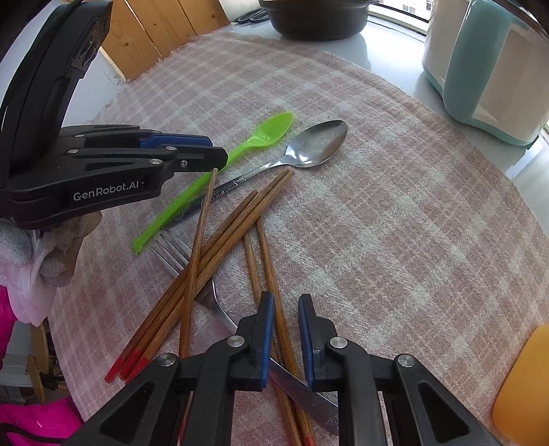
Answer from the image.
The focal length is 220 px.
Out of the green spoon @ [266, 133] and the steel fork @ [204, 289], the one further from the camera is the green spoon.
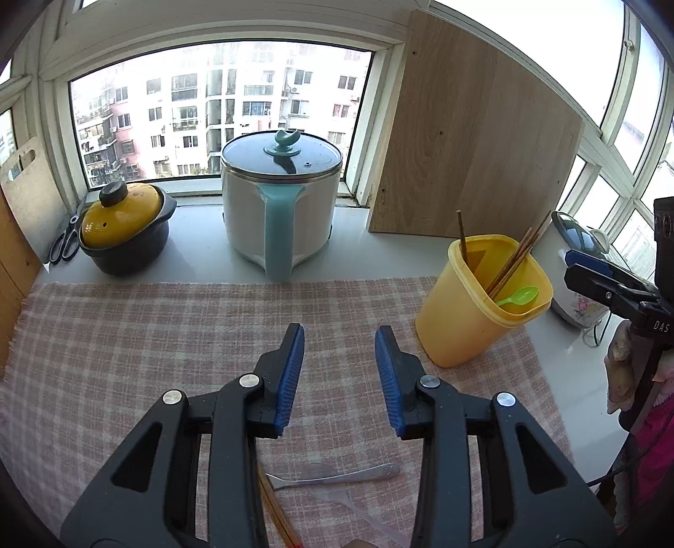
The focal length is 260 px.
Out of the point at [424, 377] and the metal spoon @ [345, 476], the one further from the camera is the metal spoon @ [345, 476].
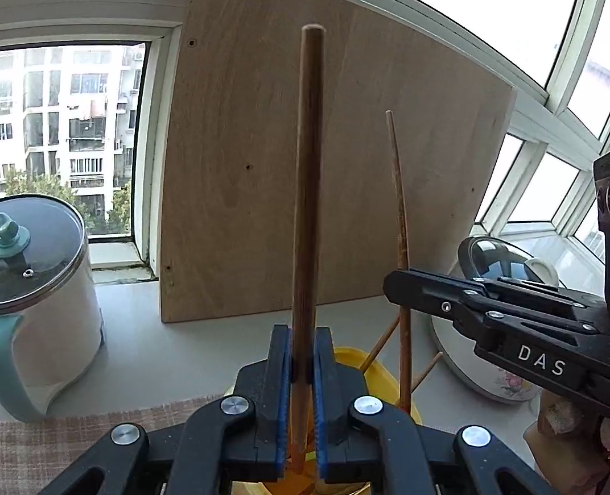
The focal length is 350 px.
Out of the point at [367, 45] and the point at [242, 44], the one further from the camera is the point at [367, 45].
